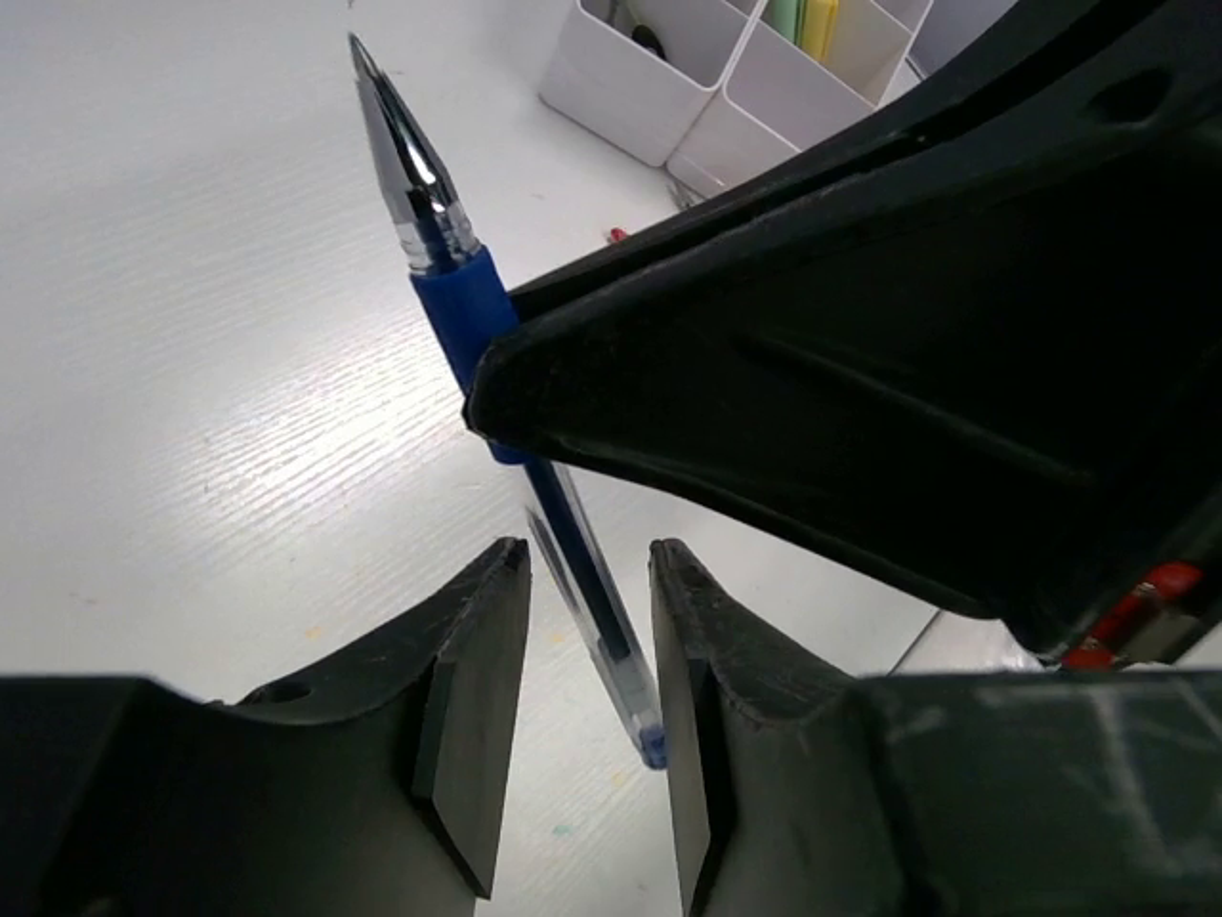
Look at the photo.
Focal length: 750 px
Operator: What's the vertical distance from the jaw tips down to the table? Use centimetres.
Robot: 20.9cm
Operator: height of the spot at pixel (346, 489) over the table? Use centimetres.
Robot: 0.0cm
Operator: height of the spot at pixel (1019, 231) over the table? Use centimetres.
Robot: 29.9cm
